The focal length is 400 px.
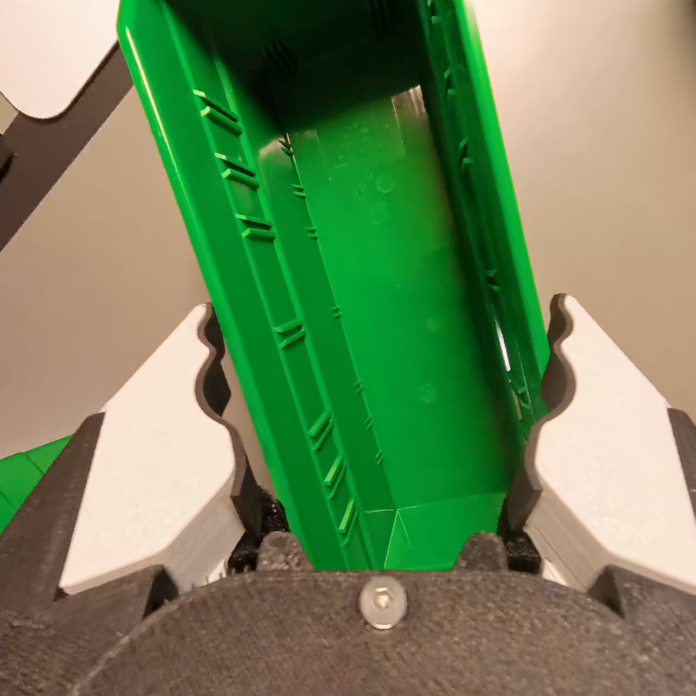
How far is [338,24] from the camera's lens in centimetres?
16.9

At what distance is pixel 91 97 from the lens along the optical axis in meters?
0.269

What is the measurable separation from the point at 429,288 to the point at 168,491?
0.155 m

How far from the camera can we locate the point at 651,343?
0.724 feet

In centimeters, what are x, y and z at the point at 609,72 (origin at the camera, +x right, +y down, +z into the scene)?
(14.2, -14.9, 19.6)

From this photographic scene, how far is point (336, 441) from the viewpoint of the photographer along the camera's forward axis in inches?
7.20

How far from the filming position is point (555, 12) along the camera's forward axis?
0.197 metres

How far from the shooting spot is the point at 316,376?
0.176 meters

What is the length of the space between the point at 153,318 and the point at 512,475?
258 millimetres

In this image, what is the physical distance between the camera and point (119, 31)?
0.129m

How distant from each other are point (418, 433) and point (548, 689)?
0.576 ft

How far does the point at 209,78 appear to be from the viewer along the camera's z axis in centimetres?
15.6

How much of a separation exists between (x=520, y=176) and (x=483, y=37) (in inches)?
3.06

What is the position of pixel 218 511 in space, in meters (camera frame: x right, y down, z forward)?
(-0.021, 0.027, 0.070)

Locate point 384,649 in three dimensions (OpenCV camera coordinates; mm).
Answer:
(5, 35, 47)

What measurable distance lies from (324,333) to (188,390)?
0.332 ft

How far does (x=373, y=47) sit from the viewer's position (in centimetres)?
17.9

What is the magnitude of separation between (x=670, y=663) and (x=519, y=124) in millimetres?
242
